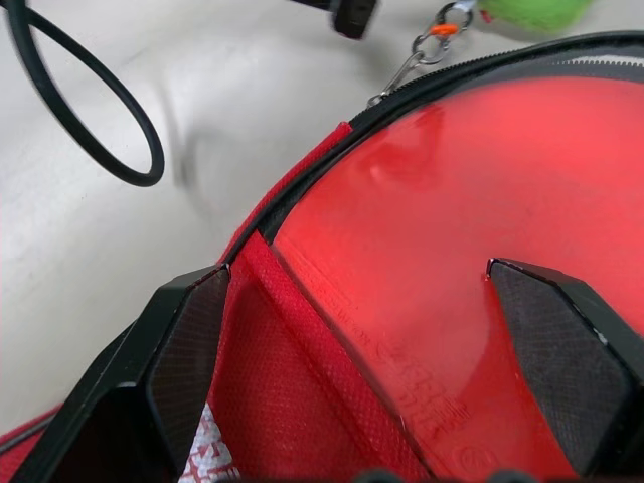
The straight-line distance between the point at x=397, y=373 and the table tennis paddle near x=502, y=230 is 49mm.
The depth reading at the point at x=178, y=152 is 158mm.
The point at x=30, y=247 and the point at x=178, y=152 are 63mm apart.
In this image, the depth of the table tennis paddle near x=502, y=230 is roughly 108mm.
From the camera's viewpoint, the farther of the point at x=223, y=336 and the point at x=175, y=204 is the point at x=175, y=204.
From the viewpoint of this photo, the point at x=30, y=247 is 141mm away.
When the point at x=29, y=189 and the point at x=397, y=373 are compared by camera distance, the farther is the point at x=29, y=189.
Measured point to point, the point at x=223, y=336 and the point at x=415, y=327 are 48mm apart.
